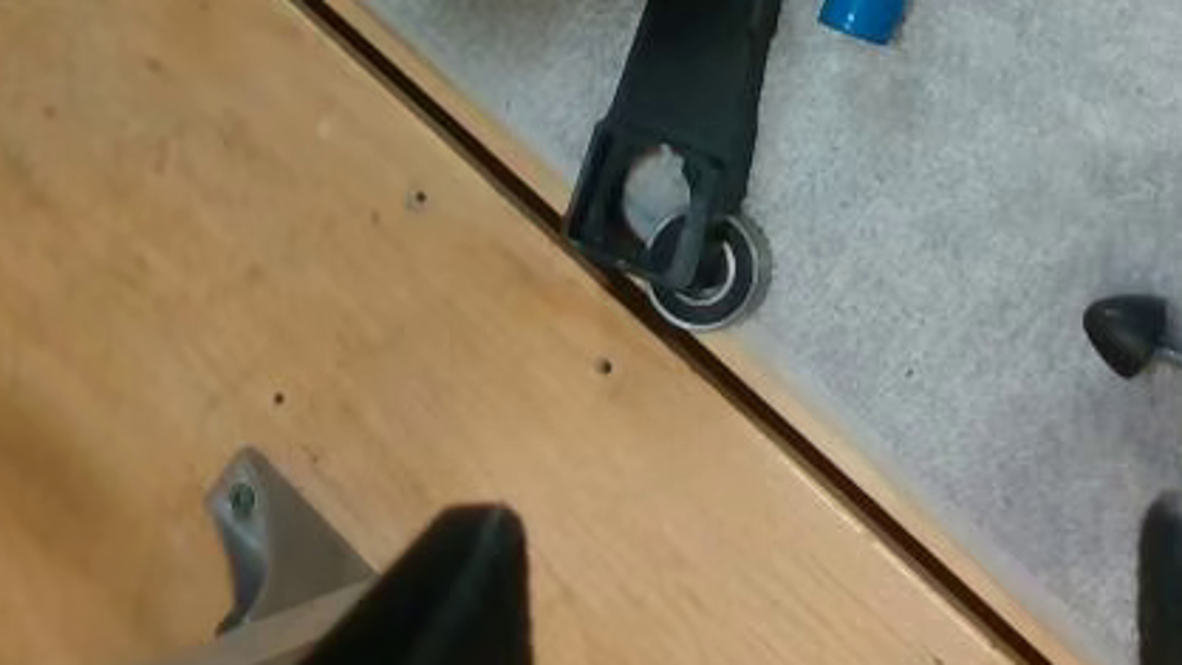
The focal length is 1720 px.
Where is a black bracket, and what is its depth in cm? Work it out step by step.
Pixel: (685, 100)
Edge pixels: (621, 84), (756, 113)
Span in the image = √((756 - 621)² + (113 - 84)²) = 138 px
True span ≈ 3.5 cm
Distance from the camera = focal length × true span / span in the image = 1720 × 3.5 / 138 = 43.6 cm
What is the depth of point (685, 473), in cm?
43.2
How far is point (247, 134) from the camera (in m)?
0.482
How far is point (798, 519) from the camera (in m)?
0.421
